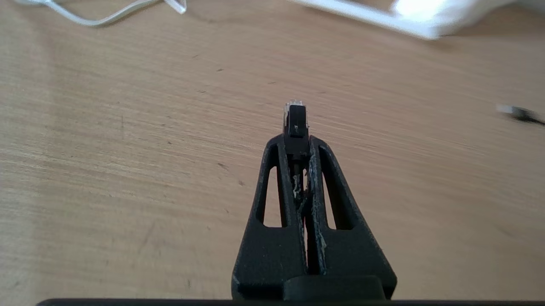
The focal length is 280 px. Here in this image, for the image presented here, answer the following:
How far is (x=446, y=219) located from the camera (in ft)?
0.739

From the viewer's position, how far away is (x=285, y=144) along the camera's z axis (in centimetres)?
11.4

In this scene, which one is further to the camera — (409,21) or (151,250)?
(409,21)

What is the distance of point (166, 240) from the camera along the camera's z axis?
0.190 m

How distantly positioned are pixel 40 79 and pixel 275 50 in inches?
7.81

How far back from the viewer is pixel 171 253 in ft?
0.614

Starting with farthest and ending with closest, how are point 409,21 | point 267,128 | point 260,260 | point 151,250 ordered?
point 409,21 → point 267,128 → point 151,250 → point 260,260

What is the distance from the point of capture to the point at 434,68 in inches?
11.32

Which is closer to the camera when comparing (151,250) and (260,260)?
(260,260)

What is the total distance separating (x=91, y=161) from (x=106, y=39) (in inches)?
4.56

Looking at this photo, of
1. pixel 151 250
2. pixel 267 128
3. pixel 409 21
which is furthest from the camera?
pixel 409 21

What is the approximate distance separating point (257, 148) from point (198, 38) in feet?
0.408

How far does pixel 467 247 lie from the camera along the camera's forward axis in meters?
0.219

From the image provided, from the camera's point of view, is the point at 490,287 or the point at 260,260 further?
the point at 490,287

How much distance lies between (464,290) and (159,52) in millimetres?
315

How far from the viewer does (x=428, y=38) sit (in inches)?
11.92

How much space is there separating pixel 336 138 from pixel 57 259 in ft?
0.716

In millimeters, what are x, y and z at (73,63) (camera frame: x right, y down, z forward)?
(-169, -78, 231)

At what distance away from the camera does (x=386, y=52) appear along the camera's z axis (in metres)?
0.286

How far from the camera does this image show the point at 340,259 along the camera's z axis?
2.85 inches

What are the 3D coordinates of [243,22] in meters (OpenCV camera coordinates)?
(-0.031, -0.132, 0.275)

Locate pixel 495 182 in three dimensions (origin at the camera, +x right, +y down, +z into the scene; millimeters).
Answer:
(195, 24, 245)

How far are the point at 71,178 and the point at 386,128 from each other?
0.838 feet
